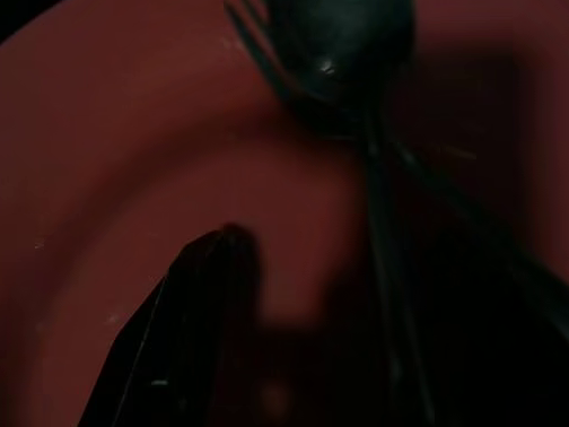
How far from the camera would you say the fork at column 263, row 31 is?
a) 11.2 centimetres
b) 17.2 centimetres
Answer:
a
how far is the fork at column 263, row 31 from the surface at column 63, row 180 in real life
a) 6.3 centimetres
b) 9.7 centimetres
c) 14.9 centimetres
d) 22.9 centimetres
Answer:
a
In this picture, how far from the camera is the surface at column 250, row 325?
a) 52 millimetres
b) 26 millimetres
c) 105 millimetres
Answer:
c
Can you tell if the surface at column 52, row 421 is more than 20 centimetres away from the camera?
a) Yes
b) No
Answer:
b
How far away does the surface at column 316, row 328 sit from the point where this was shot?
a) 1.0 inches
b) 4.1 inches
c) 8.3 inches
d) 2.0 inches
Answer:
b
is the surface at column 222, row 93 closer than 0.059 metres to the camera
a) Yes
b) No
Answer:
b
